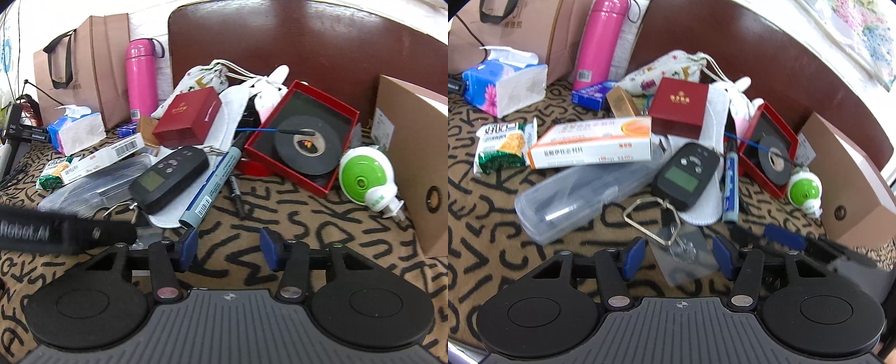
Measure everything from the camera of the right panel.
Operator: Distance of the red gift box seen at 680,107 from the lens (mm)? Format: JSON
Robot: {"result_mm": 245}
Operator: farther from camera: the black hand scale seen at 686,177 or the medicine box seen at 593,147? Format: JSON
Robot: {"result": "black hand scale"}
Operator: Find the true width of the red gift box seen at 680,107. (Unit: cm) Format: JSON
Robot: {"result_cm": 6.8}
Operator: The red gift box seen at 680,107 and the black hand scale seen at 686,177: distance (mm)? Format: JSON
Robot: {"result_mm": 96}
